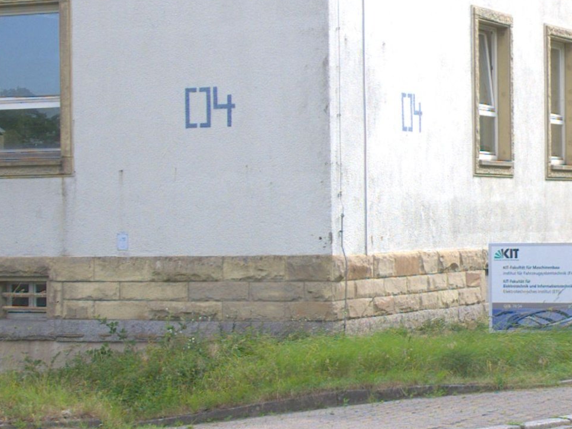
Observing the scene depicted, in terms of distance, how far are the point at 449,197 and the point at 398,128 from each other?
5.75ft

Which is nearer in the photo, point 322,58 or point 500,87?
point 322,58

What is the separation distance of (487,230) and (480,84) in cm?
192

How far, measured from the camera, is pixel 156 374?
2162 cm

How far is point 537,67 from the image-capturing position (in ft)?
93.8

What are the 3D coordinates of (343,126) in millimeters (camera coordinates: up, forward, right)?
(986, 23018, 657)

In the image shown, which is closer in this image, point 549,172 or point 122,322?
point 122,322

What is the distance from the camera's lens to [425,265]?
24.9 metres

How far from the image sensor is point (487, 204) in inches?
1055

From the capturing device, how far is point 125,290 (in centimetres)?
2432

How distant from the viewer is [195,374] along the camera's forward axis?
21.4 m

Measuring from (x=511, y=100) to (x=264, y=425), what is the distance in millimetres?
12714

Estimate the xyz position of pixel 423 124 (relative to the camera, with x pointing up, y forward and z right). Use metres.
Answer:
(1.10, 24.93, 1.70)

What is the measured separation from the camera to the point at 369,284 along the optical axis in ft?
77.0

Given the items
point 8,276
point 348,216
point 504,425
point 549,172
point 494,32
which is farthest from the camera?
point 549,172

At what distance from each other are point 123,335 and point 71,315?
0.78 meters

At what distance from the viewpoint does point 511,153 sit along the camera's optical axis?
28.2 m

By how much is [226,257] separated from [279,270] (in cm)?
76

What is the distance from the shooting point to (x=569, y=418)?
16468mm

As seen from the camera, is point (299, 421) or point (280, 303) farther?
point (280, 303)

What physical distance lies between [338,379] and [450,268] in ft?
20.3

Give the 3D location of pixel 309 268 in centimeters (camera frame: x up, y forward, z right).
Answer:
(-61, 2317, 27)

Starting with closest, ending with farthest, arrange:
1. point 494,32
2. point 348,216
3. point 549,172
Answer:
point 348,216 < point 494,32 < point 549,172
